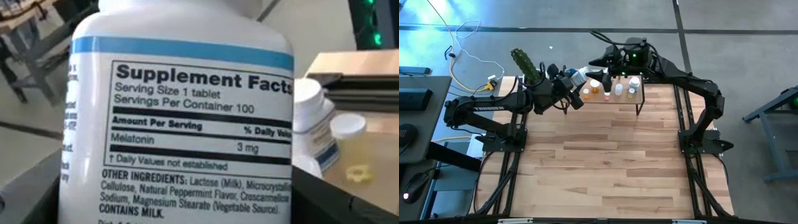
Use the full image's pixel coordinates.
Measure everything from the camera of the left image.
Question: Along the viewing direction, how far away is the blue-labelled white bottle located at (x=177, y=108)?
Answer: 0.07 m

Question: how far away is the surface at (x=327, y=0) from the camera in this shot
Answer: 3.27 m

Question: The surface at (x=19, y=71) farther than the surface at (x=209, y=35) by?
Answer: 3.90 m

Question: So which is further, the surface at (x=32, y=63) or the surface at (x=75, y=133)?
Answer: the surface at (x=32, y=63)

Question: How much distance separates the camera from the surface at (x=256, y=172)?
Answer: 0.07 m

